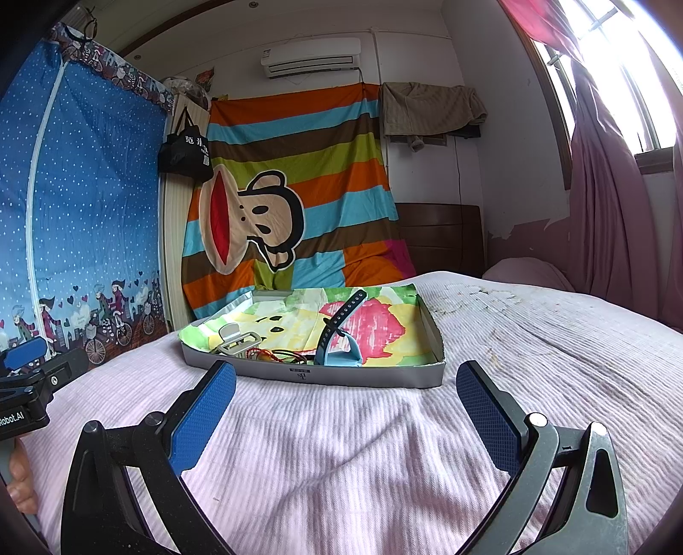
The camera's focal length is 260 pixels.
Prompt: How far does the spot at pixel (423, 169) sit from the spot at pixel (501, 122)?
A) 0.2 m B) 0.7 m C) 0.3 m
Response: B) 0.7 m

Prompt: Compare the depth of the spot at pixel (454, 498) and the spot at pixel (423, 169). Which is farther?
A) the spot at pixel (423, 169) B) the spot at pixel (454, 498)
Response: A) the spot at pixel (423, 169)

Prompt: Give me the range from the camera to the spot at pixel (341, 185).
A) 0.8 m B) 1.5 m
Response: B) 1.5 m

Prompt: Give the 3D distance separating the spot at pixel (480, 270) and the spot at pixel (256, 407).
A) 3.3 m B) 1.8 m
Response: B) 1.8 m

